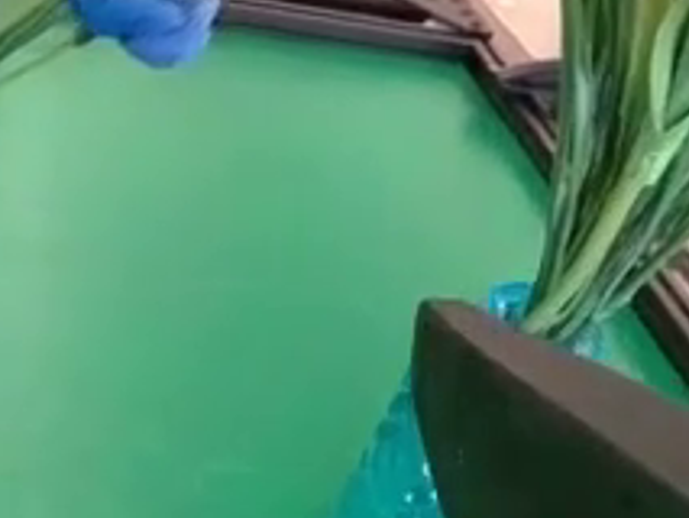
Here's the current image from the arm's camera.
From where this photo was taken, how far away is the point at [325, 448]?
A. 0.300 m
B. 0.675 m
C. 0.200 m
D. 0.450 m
D
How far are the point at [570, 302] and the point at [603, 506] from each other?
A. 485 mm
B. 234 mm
B
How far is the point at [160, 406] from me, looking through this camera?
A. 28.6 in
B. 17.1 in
B
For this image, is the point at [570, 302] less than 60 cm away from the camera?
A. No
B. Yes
B
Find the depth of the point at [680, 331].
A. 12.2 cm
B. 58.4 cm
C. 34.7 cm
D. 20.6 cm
B
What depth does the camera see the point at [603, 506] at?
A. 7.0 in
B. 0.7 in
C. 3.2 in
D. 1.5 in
C
